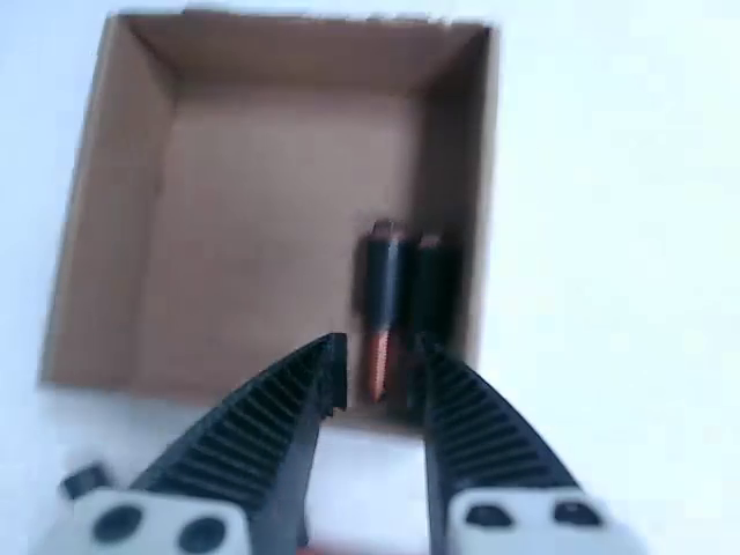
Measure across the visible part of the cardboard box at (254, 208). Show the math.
Real size ≈ 15.2 cm
Edge pixels: (72, 198), (487, 221)
Size in the image = √((487 − 72)² + (221 − 198)²) = 416 px
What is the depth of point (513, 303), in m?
0.218
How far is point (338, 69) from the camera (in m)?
0.222
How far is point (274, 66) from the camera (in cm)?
22.7
